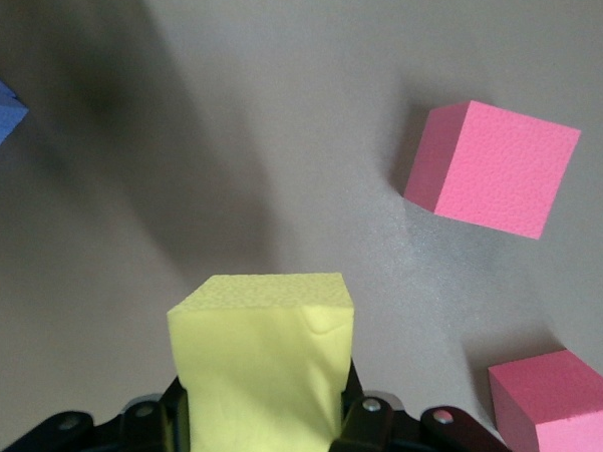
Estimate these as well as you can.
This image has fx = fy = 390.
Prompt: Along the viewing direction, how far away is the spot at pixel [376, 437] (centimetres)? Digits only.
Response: 9.7

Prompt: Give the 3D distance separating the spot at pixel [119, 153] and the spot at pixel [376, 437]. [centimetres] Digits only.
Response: 22.9

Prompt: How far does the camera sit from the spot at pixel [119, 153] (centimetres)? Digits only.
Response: 25.0

